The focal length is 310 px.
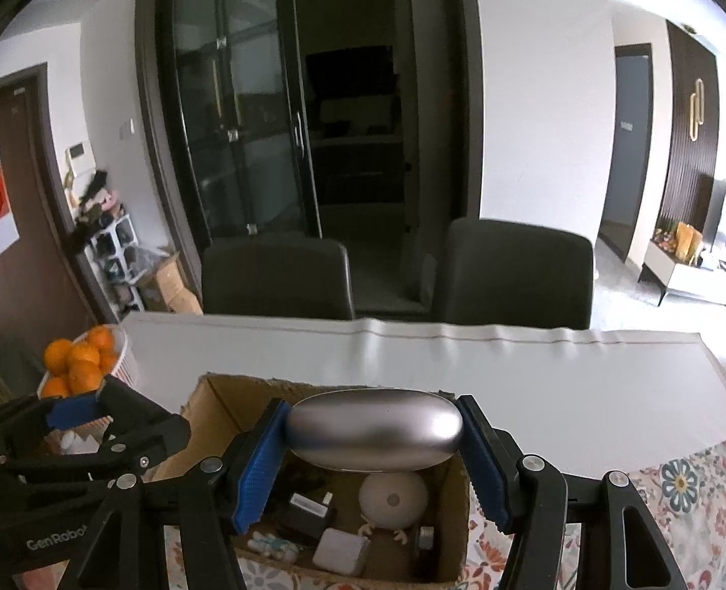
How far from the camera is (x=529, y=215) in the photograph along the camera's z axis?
1172 millimetres

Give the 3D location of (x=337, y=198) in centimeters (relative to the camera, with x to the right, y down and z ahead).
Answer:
(-26.1, -99.6, 310.3)

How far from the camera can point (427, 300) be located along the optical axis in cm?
174.0

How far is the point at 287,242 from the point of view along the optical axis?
60.9 cm

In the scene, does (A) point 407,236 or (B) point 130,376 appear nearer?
(B) point 130,376

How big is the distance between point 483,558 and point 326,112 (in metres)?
3.19

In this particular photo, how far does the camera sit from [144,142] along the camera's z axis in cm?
119.7

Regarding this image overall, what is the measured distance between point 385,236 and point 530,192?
1.51 metres

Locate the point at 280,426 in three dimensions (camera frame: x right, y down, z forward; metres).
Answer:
(-0.028, 0.044, 0.097)

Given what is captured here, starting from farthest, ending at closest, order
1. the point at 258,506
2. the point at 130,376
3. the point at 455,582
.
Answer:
the point at 130,376 → the point at 455,582 → the point at 258,506

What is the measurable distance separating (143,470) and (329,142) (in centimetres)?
314.1

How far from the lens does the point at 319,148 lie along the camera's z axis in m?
2.85

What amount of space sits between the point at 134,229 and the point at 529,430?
2.07 metres

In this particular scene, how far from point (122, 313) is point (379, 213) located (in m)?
2.41

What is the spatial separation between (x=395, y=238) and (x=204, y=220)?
1.49 m

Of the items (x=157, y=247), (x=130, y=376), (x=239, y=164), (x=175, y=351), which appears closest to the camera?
(x=130, y=376)

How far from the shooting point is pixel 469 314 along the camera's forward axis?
0.68 m

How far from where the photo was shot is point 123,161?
1260mm

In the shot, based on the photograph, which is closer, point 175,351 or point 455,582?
point 455,582

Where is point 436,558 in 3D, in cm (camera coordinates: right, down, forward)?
(6.2, 22.2, 19.0)

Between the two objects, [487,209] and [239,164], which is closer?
[487,209]

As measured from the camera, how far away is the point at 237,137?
50.14 inches

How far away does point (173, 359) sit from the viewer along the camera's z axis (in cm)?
50.9
